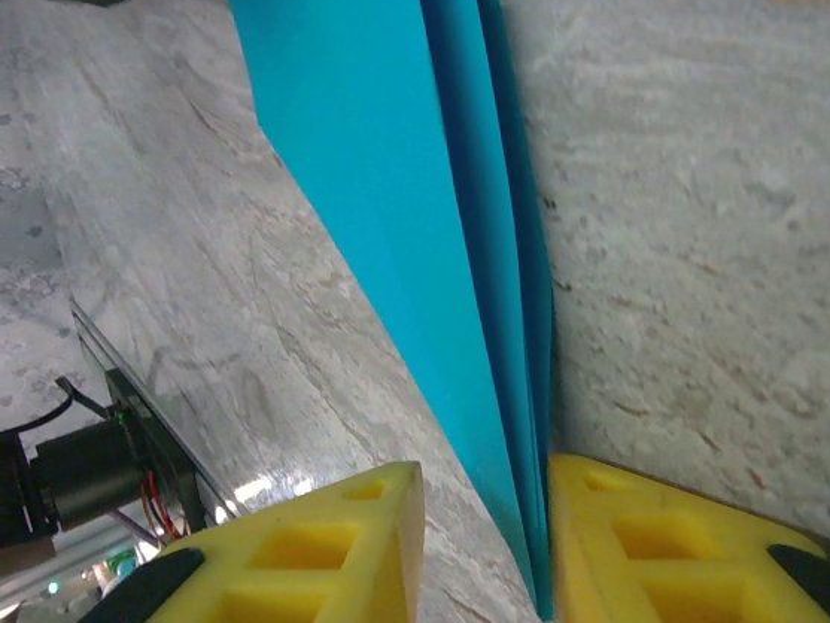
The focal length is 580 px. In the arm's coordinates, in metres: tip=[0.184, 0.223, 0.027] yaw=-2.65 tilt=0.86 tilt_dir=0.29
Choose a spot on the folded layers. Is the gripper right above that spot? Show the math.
Folded layers: pixel (388, 206)
Going straight down, the gripper lands at: (504, 475)
Gap right in the image ≈ -0.034 m
Gap up in the image ≈ 0.040 m
Image right, in the arm's axes = (cos(yaw), sin(yaw)) = (cos(-2.65), sin(-2.65)) = (-0.882, -0.472)
Image up, in the arm's axes = (-sin(yaw), cos(yaw)) = (0.472, -0.882)
Move = gap right × image right + gap up × image up = -0.034 × (-0.882, -0.472) + 0.040 × (0.472, -0.882) = (0.049, -0.019) m
Target = tip + move = (0.184, 0.223) + (0.049, -0.019) = (0.233, 0.204) m
Distance to move = √(0.049² + (-0.019)²) = 0.053 m
Lined up (within 0.02 m)? 0.053 ≥ 0.02, so no
